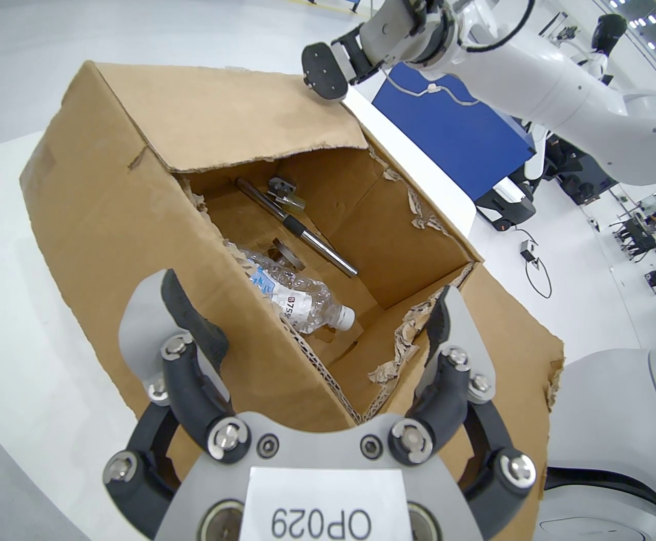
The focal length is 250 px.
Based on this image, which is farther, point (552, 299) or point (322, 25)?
point (322, 25)

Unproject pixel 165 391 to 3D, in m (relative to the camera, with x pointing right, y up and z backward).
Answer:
(-0.048, -0.036, -0.075)

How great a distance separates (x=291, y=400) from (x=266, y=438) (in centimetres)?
6.9

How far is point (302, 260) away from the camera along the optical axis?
355 mm

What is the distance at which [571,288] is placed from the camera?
8.421 ft

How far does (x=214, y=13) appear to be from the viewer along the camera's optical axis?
201.4cm

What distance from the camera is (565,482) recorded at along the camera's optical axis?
0.295 m

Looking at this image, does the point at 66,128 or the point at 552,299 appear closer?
the point at 66,128

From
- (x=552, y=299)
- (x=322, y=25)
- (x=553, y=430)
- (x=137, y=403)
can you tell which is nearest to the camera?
(x=137, y=403)

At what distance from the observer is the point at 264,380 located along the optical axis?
127mm

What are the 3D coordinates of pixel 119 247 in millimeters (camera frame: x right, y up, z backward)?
(-122, 18, -146)

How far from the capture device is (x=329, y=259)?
37.5 centimetres

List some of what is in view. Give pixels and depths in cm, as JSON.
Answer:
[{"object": "black-and-silver pen", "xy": [298, 230], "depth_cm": 36.4}]

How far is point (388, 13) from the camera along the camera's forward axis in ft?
0.704

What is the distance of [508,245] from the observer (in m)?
2.343

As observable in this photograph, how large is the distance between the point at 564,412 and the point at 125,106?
59.1 centimetres

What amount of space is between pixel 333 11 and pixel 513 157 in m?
4.740

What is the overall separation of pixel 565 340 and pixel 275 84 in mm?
2893
